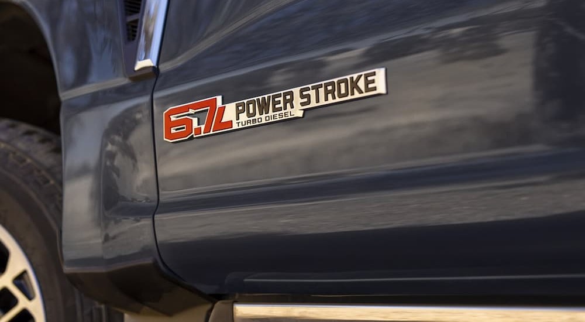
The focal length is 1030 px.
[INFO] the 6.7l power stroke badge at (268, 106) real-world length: 0.31 m
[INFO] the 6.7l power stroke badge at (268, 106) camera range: 1.41 m
